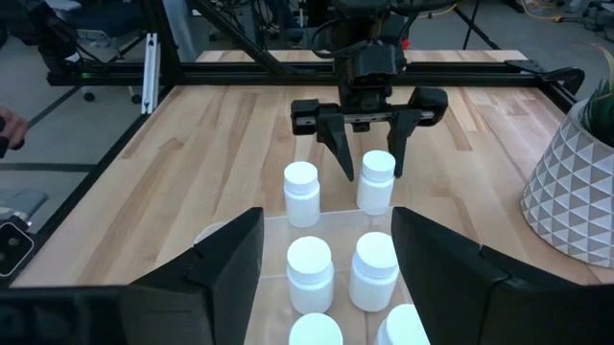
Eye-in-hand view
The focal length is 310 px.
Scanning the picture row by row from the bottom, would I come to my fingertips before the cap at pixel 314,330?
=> No.
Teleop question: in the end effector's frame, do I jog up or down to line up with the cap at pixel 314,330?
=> In the gripper frame, the vertical direction toward the cap at pixel 314,330 is down.
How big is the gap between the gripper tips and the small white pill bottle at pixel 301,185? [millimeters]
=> I estimate 215 millimeters.
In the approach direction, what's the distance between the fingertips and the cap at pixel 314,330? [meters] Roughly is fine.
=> About 0.06 meters, forward only.
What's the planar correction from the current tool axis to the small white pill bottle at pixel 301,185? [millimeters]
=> It's 15 millimeters to the left and 72 millimeters down in the gripper's frame.
